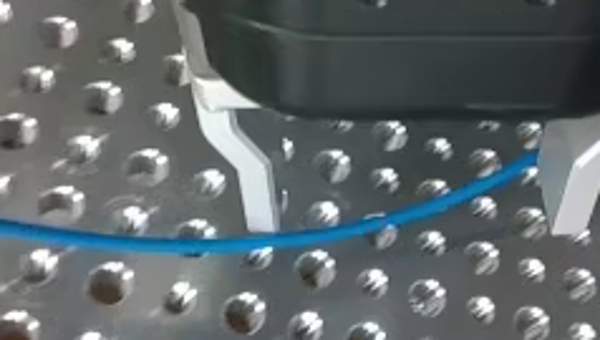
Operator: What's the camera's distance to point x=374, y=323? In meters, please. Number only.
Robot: 0.174
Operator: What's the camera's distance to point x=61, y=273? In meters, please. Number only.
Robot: 0.160
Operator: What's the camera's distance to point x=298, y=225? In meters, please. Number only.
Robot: 0.180
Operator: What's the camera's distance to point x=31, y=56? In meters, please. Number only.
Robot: 0.182
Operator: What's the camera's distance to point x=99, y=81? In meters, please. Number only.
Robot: 0.184
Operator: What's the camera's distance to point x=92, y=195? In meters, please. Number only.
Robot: 0.170
